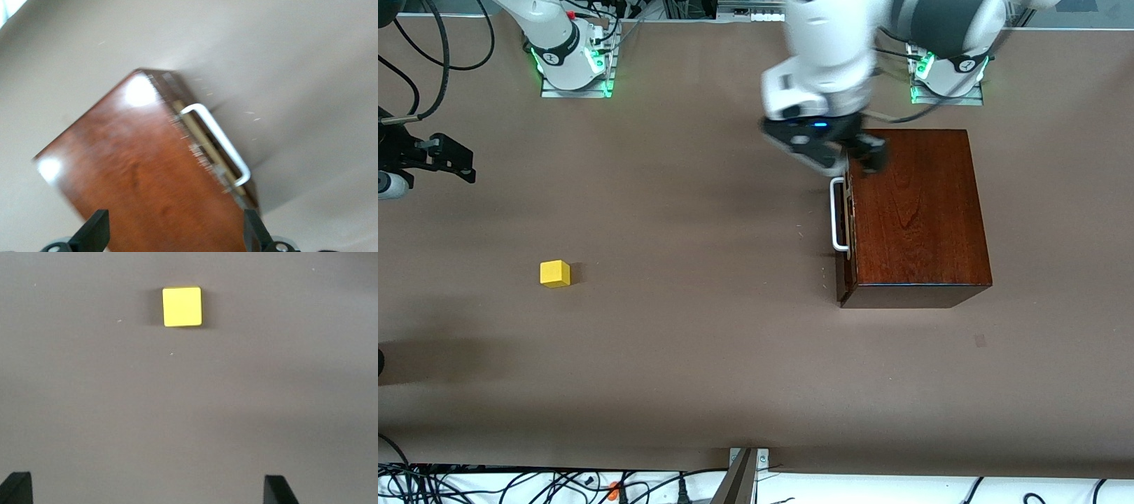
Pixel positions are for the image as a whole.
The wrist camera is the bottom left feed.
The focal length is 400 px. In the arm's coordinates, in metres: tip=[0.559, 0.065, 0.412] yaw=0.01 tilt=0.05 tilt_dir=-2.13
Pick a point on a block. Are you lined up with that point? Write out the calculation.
Block: pixel (182, 307)
Going straight down, the gripper lands at: (175, 336)
Error right in the image ≈ 0.009 m
Error up in the image ≈ 0.046 m
Image right, in the arm's axes = (cos(yaw), sin(yaw)) = (cos(0.01), sin(0.01)) = (1.000, 0.010)
Image up, in the arm's axes = (-sin(yaw), cos(yaw)) = (-0.010, 1.000)
Move = error right × image right + error up × image up = 0.009 × (1.000, 0.010) + 0.046 × (-0.010, 1.000) = (0.009, 0.046) m
Goal = tip + move = (0.559, 0.065) + (0.009, 0.046) = (0.568, 0.111) m
Length of the move = √(0.009² + 0.046²) = 0.047 m
Lined up (within 0.02 m)? 0.047 ≥ 0.02, so no
